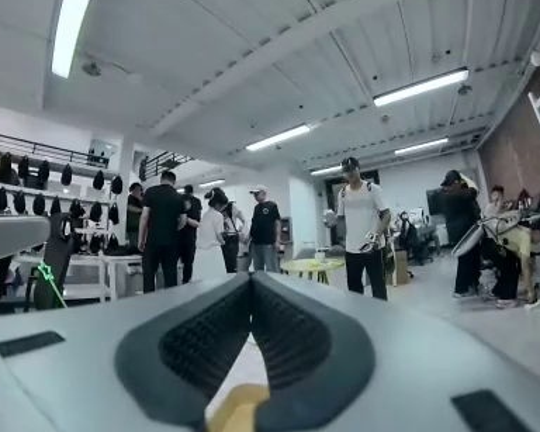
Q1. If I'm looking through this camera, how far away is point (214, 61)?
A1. 196.2 centimetres

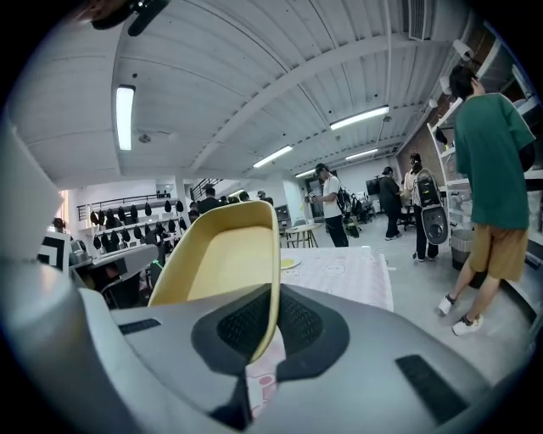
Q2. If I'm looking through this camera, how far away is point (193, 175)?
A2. 340.1 centimetres

